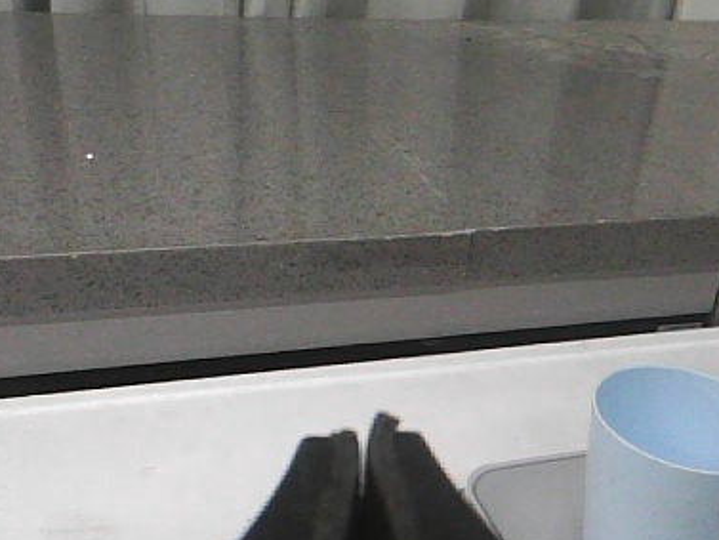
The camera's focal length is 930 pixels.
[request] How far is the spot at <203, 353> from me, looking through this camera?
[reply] About 59.2 centimeters
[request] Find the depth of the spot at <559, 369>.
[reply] About 63.6 centimeters
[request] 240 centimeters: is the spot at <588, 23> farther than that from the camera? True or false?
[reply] False
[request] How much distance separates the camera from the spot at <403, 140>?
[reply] About 74.1 centimeters
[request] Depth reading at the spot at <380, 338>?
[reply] About 62.9 centimeters
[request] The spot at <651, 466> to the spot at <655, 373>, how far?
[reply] About 6.4 centimeters
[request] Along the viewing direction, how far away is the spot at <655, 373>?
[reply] About 41.3 centimeters
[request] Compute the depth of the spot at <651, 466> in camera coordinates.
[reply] About 35.9 centimeters
